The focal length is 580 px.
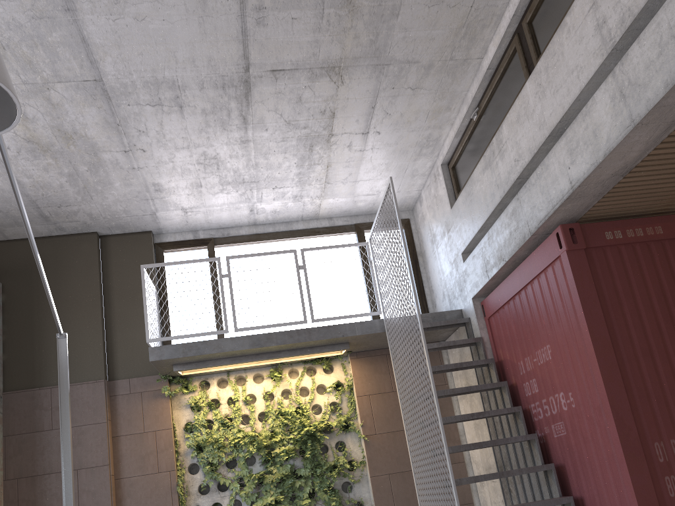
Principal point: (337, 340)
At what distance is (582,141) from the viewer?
415 cm

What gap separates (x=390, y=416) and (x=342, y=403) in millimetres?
646

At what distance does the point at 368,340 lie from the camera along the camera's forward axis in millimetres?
7006

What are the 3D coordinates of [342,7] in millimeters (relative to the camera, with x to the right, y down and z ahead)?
(40, -2698, 4689)

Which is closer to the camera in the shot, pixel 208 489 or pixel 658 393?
pixel 658 393

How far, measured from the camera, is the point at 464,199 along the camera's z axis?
6.43m

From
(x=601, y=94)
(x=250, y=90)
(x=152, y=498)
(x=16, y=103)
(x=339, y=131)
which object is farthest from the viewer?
(x=152, y=498)

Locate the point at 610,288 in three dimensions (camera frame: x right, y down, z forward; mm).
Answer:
(2214, -421, 4694)

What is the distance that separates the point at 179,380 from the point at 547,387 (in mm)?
4349

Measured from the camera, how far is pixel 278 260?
26.1 ft

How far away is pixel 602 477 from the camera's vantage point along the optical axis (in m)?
4.66

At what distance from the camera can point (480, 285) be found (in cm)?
630

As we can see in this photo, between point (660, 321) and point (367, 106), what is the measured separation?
347cm

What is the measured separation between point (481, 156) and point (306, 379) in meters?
3.42

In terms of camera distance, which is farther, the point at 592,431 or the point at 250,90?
the point at 250,90

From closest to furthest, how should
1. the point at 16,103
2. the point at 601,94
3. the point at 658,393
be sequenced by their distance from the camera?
the point at 16,103 < the point at 601,94 < the point at 658,393

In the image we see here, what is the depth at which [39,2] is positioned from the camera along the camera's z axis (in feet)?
13.8

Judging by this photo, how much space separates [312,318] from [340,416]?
145 centimetres

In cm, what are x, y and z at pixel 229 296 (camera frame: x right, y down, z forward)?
(-145, -59, 774)

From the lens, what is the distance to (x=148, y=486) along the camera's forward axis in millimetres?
6819

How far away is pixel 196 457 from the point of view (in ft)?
23.3

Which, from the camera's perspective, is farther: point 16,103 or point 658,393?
point 658,393

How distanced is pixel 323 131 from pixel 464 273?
225cm
